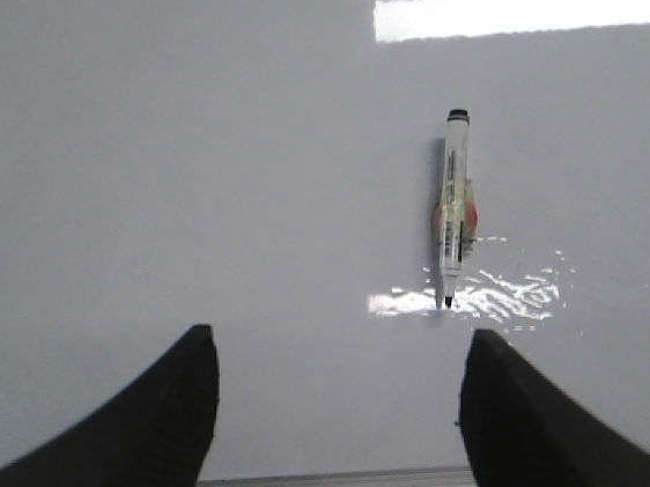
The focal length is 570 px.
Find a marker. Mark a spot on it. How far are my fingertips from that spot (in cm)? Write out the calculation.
Where the fingertips would meet: at (341, 366), depth ≈ 11.6 cm
Marker: at (451, 215), depth ≈ 37.9 cm
Ahead = object depth − fingertip depth = 37.9 − 11.6 = 26.3 cm
Right of the fingertips ≈ 7.3 cm
Down from the fingertips ≈ -2.6 cm
Straight-line distance = √(ahead² + right² + down²) = √(26.3² + 7.3² + (-2.6)²) = 27.4 cm
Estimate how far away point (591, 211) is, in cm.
40.8
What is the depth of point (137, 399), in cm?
8.3
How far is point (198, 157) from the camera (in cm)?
41.0
